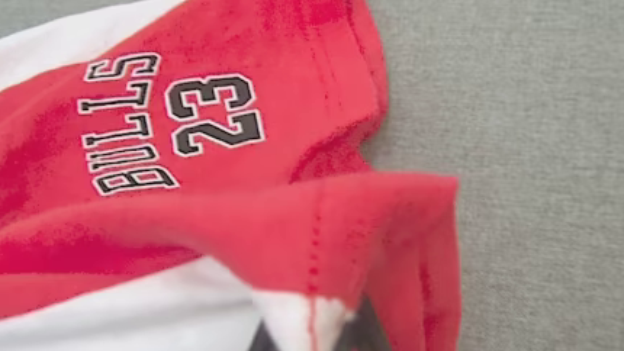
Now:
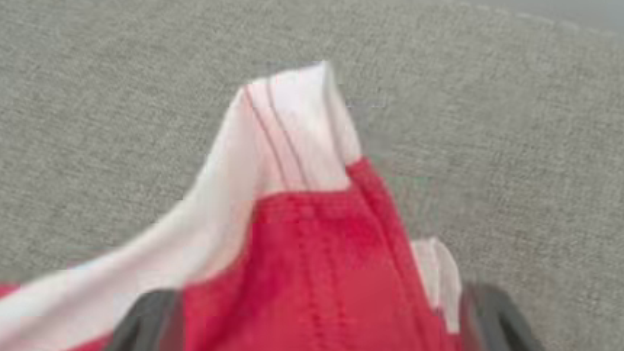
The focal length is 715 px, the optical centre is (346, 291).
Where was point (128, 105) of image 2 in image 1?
out of view
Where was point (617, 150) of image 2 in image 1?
out of view
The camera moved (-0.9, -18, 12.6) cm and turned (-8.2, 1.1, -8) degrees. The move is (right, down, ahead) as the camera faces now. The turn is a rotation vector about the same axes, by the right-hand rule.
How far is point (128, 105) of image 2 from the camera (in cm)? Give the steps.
Same point in image 1: out of view, so can't triangulate
Depth ≈ 19.1 cm
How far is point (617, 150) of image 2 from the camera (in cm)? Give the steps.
Same point in image 1: out of view, so can't triangulate
Depth ≈ 17.6 cm
